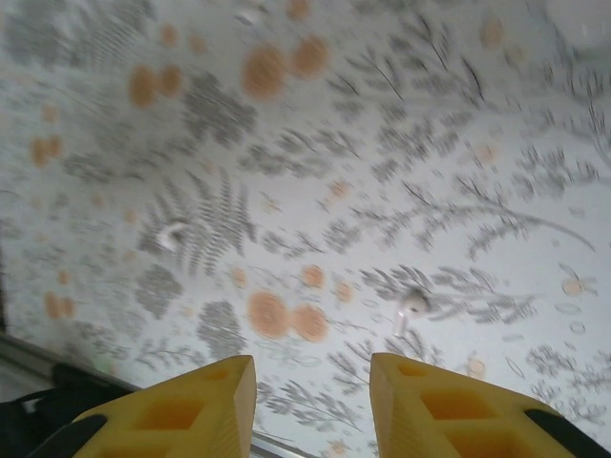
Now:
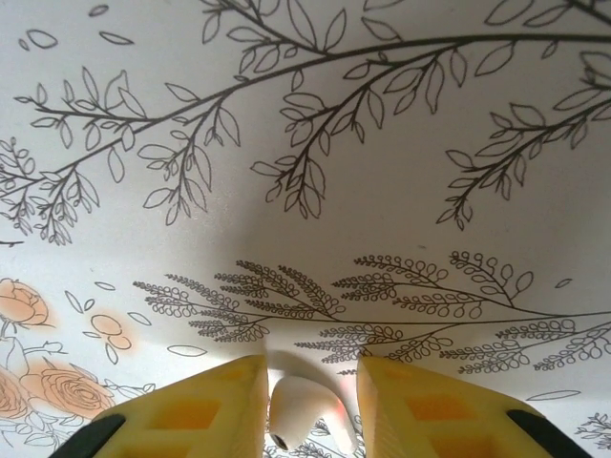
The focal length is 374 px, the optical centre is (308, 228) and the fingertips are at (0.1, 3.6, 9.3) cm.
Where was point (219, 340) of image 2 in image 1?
[385, 299]
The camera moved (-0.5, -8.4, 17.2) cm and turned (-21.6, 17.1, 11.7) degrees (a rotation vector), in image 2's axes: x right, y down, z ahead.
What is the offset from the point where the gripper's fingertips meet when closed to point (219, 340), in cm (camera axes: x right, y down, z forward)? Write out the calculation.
Same point in image 1: (385, 299)
Lens distortion: small
Without the rotation = (385, 299) rotated by (21.6, -17.1, -11.7) degrees = (270, 151)
Disparity in y = 151 - 340 = -189 px
Pixels from centre = 151 - 228 = -77 px
Depth = (focal length × move down - pixels from centre × move ahead) / disparity = (374 × (-8.4) - (-77) × 17.2) / (-189) = (-3141.6 - (-1324.4)) / (-189) = -1817.2 / (-189) = 9.6 cm
Right of the camera = (x - centre x) × depth / focal length = (219 - 308) × 9.6 / 374 = -2.3 cm
Down from the camera = (y - centre y) × depth / focal length = (340 - 228) × 9.6 / 374 = 2.9 cm
From the fingertips = (right, down, depth) - fingertips = (-2.3, 2.9, 9.6) - (0.1, 3.6, 9.3) = (-2.4, -0.7, 0.3) cm
Between the fingers? maybe
